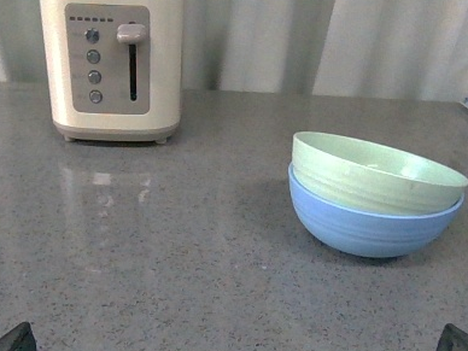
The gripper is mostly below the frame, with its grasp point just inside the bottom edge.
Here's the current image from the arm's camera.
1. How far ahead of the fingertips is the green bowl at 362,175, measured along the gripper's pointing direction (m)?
0.231
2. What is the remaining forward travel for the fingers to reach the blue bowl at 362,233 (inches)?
8.9
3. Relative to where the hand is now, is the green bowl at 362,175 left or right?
right
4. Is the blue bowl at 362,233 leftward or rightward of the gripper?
right
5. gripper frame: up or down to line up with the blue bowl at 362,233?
down
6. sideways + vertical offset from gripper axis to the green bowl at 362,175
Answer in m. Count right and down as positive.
(0.113, 0.058)
